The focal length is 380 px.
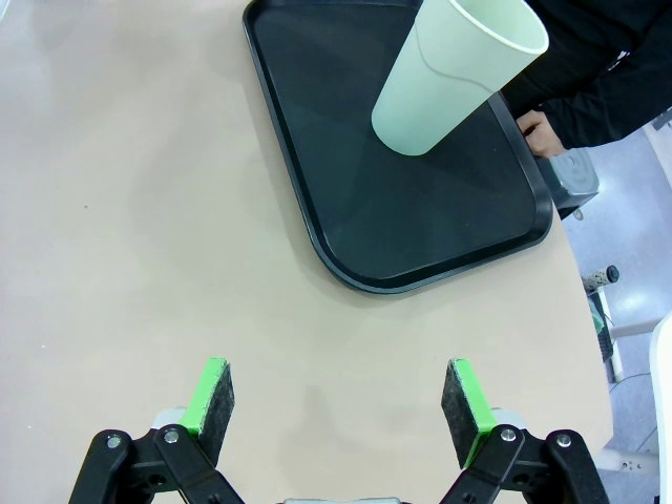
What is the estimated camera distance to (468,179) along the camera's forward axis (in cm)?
34.7

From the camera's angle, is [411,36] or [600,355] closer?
[411,36]

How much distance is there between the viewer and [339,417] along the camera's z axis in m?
0.26

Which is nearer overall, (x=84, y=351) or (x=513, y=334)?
(x=84, y=351)

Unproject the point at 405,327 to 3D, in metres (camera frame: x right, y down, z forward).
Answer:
(0.054, 0.053, 0.295)

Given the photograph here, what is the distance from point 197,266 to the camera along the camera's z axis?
26.7cm

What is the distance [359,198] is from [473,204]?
0.11 m

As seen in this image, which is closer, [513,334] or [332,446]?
[332,446]

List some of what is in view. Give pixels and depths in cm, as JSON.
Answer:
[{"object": "green tumbler", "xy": [452, 77], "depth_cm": 22.8}]

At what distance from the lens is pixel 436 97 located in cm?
25.2

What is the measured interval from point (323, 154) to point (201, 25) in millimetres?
204

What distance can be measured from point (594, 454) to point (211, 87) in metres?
0.55

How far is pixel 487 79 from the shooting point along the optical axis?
21.9 cm

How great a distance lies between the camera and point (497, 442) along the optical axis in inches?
3.23

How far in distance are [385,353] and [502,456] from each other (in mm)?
210

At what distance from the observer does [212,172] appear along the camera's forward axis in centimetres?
28.8

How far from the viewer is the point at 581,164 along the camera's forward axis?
1.07m

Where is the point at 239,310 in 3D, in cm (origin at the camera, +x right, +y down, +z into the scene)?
(-7.0, 3.6, 26.6)
